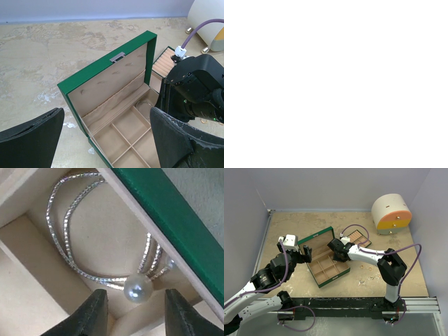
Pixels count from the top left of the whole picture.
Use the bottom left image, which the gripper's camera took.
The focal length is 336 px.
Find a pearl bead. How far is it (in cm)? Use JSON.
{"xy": [139, 289], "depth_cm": 17.4}
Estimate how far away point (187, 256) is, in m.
0.12
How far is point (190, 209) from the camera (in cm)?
16.5
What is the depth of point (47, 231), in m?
0.18
